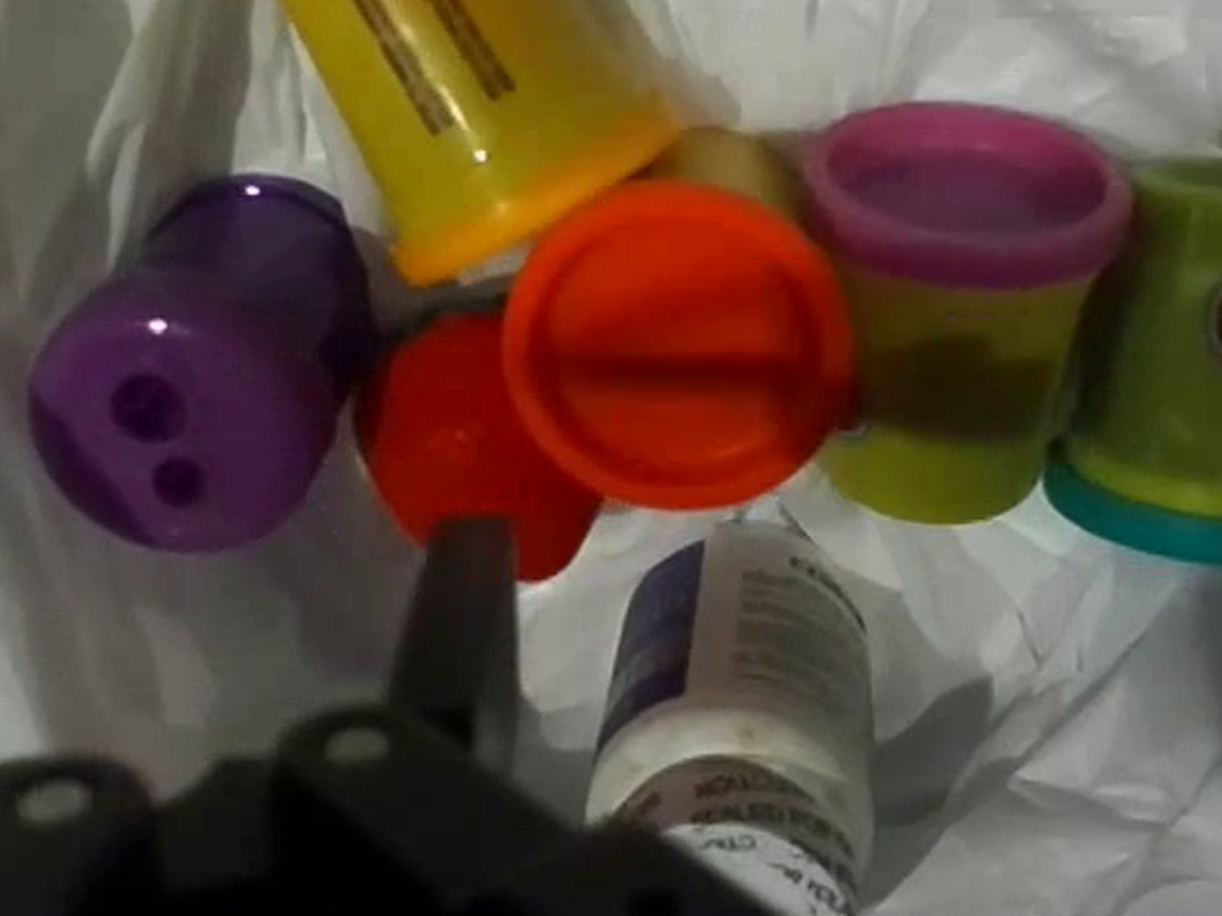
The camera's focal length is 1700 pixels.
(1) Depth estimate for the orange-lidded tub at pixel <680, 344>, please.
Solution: 9.8in.
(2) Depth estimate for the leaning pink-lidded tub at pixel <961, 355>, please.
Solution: 10.0in.
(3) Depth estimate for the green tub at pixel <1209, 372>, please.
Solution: 10.1in.
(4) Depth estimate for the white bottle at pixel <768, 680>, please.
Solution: 10.7in.
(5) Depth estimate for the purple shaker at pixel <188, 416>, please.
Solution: 10.1in.
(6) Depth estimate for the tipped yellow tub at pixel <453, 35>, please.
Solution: 9.7in.
